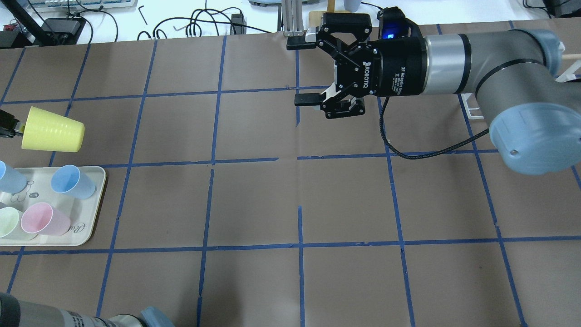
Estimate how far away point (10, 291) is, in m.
0.775
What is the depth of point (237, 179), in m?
0.867
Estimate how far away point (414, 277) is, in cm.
74.4
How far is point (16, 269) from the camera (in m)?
0.799
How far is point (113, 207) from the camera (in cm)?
85.6
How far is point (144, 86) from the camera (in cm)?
102.4
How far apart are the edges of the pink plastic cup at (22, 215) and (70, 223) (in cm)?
10.2
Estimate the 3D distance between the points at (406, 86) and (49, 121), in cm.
58.9
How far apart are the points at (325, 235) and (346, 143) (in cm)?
26.7
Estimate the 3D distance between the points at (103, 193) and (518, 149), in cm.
93.0
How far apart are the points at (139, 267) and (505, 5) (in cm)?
149.0
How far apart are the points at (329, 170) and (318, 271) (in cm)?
26.3
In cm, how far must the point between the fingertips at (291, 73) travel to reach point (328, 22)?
9.1
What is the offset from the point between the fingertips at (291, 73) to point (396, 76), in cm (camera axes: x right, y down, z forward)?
13.1, 1.7, -4.5
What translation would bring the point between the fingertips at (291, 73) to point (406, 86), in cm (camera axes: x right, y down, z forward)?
14.6, 2.8, -3.6
